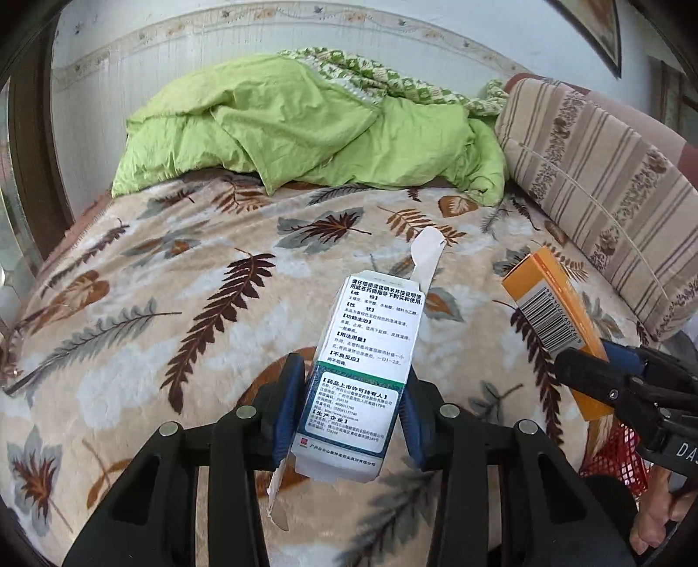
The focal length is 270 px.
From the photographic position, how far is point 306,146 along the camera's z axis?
49.6 centimetres

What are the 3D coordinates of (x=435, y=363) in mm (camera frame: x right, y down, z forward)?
(87, 73, 252)

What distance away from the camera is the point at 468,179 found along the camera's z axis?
67.4cm

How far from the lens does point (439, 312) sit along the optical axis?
30.9cm

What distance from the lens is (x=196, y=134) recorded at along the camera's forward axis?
42.9 centimetres

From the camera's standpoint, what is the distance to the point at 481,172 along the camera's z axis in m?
0.609

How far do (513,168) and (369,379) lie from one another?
82.8cm

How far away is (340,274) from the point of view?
34.4 centimetres

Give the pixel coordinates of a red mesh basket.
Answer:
(619, 453)

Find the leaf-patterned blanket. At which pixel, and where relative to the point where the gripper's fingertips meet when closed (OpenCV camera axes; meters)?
(174, 305), offset (-0.201, -0.017, 0.135)

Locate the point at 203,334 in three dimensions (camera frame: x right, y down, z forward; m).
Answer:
(-0.149, 0.045, 0.244)

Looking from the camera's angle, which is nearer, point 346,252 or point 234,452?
point 234,452

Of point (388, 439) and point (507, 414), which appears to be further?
point (507, 414)

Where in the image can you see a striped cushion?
[602,191]

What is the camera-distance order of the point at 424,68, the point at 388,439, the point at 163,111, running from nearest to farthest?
the point at 388,439
the point at 163,111
the point at 424,68

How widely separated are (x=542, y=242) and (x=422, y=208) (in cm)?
30.2

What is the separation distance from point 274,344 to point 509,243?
47.2 cm

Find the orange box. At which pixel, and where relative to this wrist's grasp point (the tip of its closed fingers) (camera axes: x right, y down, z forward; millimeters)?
(549,314), offset (102, -23, -23)

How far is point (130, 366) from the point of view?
19.5 centimetres

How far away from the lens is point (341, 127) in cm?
52.3

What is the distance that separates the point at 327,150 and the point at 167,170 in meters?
0.369

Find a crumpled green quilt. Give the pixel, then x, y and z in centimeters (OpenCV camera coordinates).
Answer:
(305,130), at (-8.9, -33.4, 48.4)
